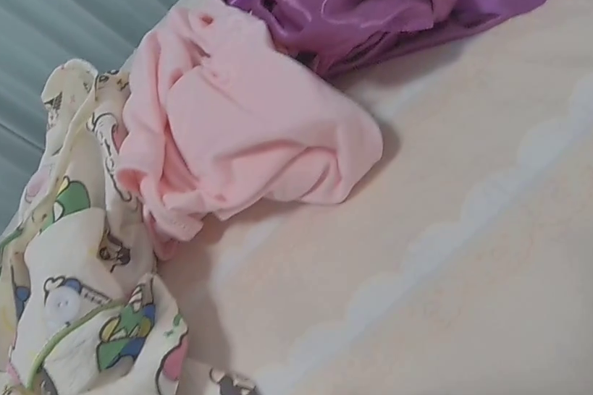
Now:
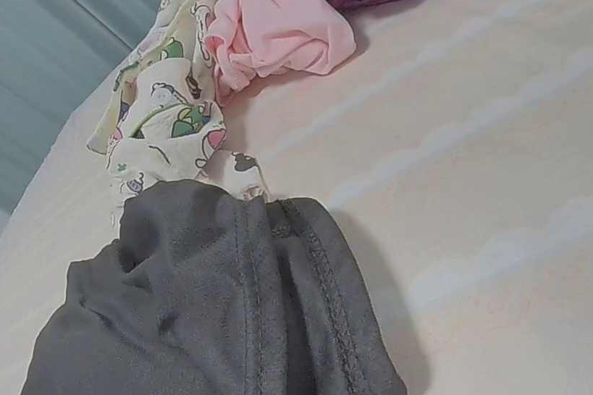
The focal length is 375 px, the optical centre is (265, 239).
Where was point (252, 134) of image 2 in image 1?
[233, 324]
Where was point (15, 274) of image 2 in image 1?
out of view
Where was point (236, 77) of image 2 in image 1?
[180, 223]
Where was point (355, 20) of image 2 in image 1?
[358, 96]
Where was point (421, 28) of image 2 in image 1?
[489, 99]
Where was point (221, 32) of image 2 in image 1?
[141, 160]
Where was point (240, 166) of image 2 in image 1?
out of view
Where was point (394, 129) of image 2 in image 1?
[559, 343]
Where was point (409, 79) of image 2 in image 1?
[531, 211]
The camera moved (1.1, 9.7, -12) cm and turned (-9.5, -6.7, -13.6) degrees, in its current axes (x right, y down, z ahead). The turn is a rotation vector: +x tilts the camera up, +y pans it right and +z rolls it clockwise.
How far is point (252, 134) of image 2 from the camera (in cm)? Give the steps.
In image 1: (233, 324)
Lens distortion: small
Corrected for the turn = (233, 324) rotated by (9.5, 6.7, 13.6) degrees = (266, 256)
Parallax in y = 256 - 134 = 122 px
Pixels from centre = 256 - 239 = 17 px
Depth = (focal length · move down - pixels from centre · move ahead) / parallax = (375 · 9.7 - 17 · (-12)) / 122 = (3637.5 - (-204)) / 122 = 3841.5 / 122 = 31.5 cm
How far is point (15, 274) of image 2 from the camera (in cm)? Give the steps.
In image 1: out of view, so can't triangulate
Depth ≈ 63.8 cm
